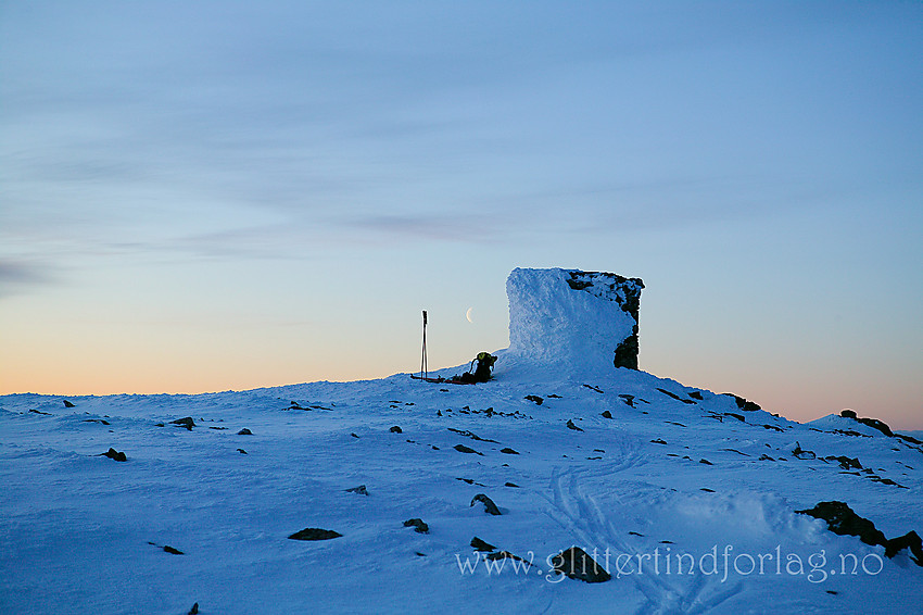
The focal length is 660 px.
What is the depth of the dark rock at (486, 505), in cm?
831.2
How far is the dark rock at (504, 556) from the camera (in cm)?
645.3
